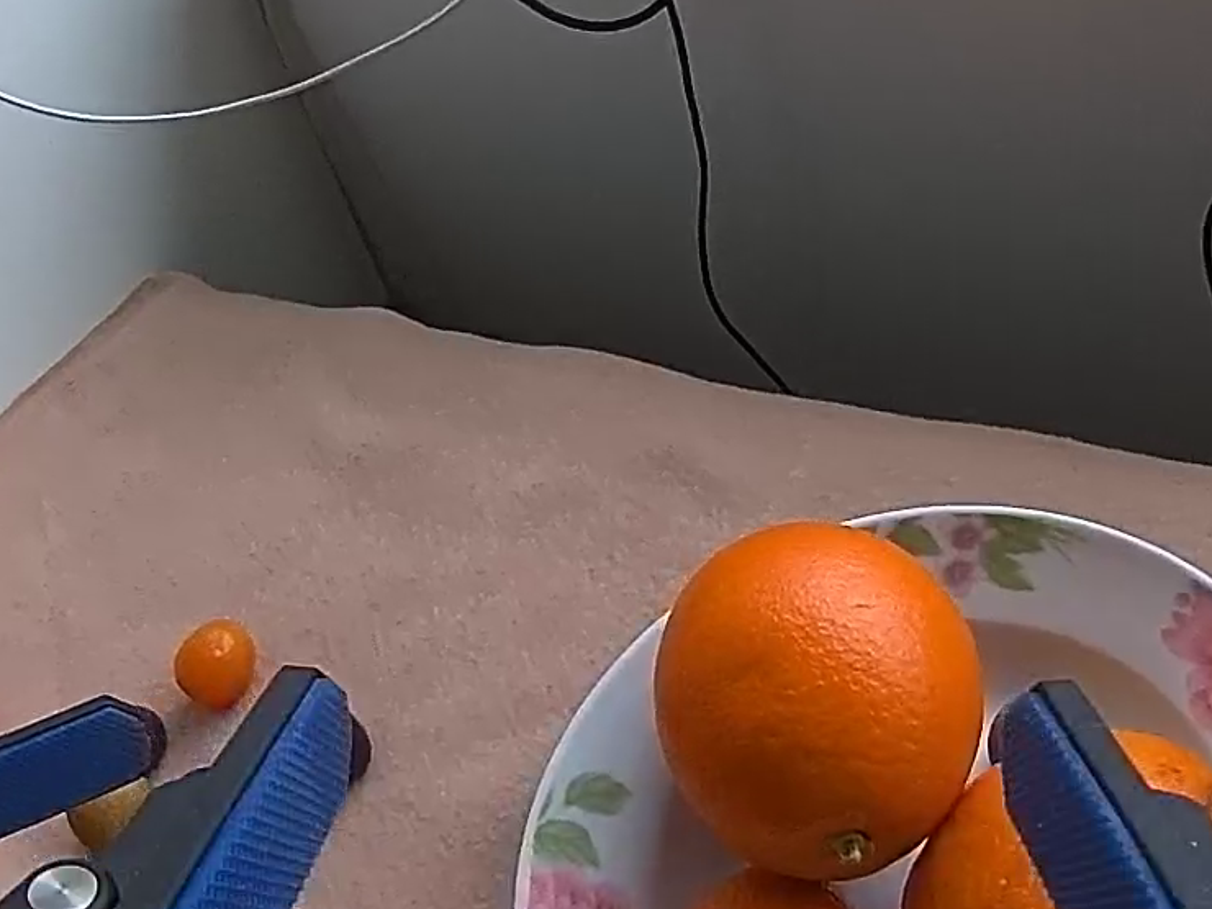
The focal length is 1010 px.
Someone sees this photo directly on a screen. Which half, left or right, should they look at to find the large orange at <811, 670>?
right

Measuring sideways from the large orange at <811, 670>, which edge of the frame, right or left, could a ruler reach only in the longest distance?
left

